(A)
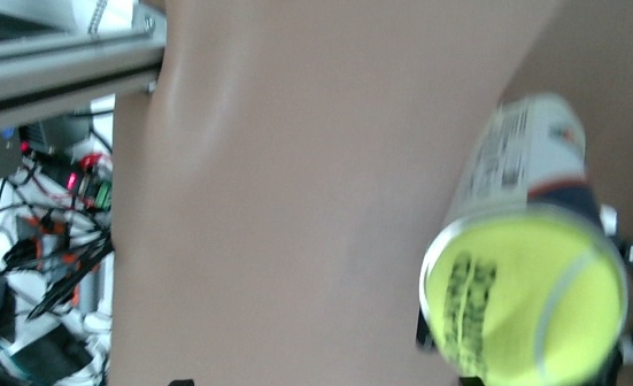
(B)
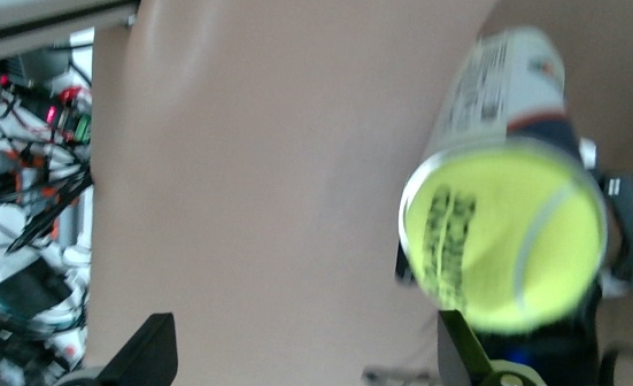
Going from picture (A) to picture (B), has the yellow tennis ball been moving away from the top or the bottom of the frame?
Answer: The bottom.
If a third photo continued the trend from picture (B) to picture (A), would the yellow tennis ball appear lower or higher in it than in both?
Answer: Lower.
